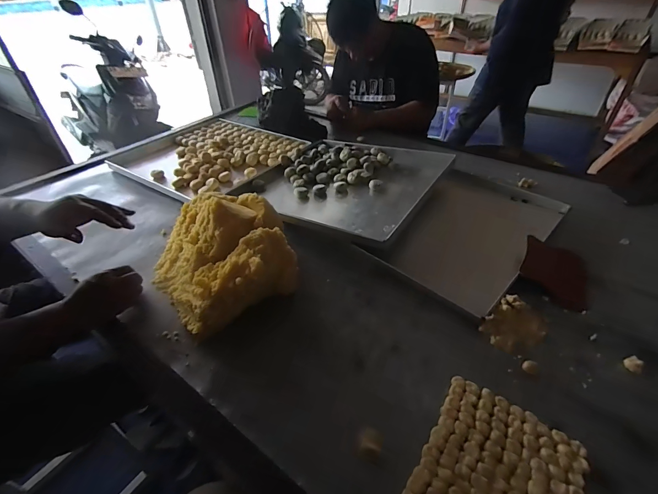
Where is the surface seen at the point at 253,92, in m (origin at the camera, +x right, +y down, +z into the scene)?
(-0.475, -0.969, 2.066)

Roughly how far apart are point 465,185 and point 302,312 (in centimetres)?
66.5

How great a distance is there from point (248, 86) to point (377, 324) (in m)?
1.930

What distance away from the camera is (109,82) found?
6.702 ft

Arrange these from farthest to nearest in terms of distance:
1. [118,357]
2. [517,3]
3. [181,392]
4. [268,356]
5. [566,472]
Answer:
1. [517,3]
2. [181,392]
3. [118,357]
4. [268,356]
5. [566,472]

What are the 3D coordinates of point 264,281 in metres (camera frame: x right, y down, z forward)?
(-0.116, 0.062, 0.594)

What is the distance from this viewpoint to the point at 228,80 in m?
2.050

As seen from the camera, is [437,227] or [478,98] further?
[478,98]

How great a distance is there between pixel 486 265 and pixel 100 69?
2465mm

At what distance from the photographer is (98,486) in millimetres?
958

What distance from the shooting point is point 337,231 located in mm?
734

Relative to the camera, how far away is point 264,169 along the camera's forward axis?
104.8 centimetres

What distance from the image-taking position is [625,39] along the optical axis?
201.6 cm

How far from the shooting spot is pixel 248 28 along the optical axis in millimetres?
1889

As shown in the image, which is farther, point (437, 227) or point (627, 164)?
point (627, 164)

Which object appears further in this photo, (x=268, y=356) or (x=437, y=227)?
(x=437, y=227)

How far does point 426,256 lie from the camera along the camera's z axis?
101.7 cm

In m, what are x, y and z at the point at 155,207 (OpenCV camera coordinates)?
(-0.491, -0.110, 0.930)

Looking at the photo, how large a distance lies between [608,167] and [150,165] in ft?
8.254

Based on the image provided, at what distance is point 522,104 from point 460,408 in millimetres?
2042

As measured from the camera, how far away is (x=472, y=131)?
2065 millimetres

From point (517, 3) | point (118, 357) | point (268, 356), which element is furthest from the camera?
point (517, 3)

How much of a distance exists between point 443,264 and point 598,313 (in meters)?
0.424
